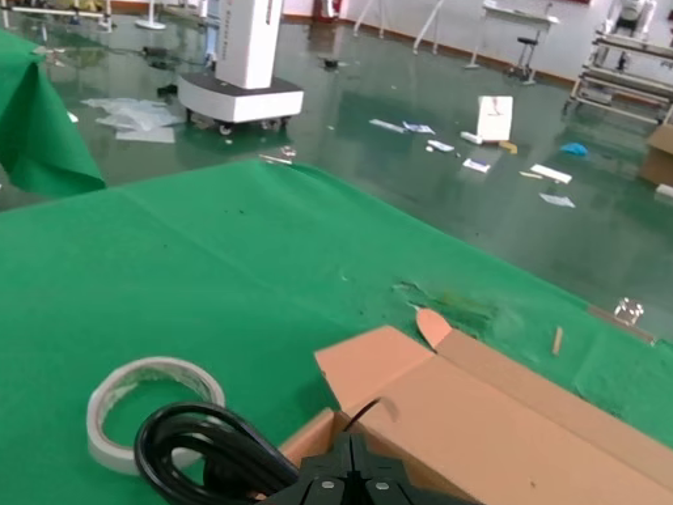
[INFO] pixel x=382, y=257 depth: 0.62 meters.
[INFO] pixel x=79, y=225 range from camera: 0.55 meters.
[INFO] pixel x=386, y=109 z distance from camera: 4.35 meters.
[INFO] front-most of pixel x=659, y=113, pixel x=487, y=130: Pixel x=487, y=130.
[INFO] range to pixel x=5, y=309: 0.41 meters.
